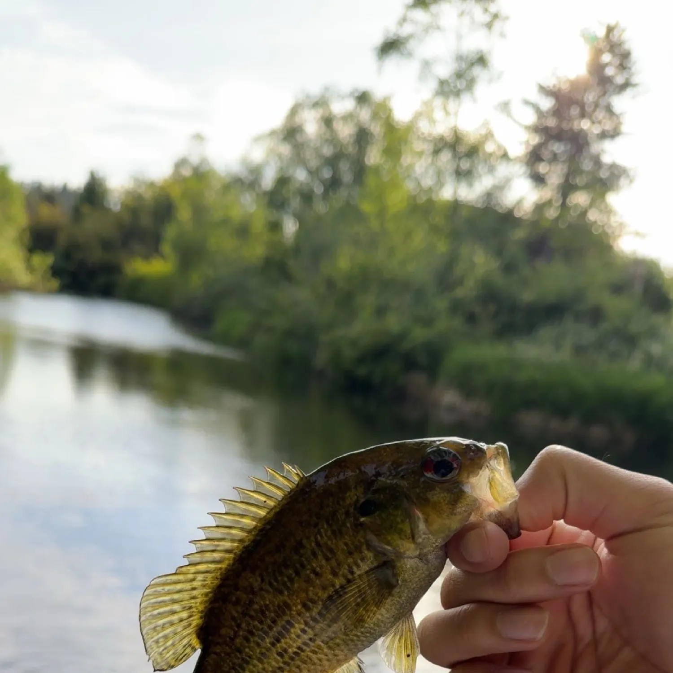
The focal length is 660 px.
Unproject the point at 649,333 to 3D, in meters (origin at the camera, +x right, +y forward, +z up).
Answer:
(2.44, 5.18, 0.02)

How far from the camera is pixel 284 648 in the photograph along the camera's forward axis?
60 centimetres

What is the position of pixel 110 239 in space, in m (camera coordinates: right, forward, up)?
(-6.45, 19.00, 2.78)

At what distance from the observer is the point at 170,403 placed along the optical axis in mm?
5602

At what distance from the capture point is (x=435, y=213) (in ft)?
27.6

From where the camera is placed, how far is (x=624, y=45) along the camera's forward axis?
366cm

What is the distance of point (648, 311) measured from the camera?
562cm

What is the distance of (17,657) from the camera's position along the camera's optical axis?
1.60 m

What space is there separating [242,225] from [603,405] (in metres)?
11.2

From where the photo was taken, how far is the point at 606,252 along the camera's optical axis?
23.8ft

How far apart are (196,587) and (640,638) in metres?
0.57

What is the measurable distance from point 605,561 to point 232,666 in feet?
1.61

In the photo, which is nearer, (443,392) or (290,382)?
(443,392)

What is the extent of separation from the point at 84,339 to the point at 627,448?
7.83 meters

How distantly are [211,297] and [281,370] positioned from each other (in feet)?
21.6

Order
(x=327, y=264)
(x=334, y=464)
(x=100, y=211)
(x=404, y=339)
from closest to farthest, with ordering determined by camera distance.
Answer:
(x=334, y=464)
(x=404, y=339)
(x=327, y=264)
(x=100, y=211)

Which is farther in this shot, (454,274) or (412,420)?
(454,274)

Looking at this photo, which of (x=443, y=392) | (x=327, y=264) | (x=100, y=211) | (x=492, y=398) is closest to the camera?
(x=492, y=398)

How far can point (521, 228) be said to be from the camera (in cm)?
841

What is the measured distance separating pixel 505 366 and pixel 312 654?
512 cm

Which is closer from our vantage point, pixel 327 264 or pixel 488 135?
pixel 488 135

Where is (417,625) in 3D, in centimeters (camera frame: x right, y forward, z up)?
(11, 88, -38)

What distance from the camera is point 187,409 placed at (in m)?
5.44
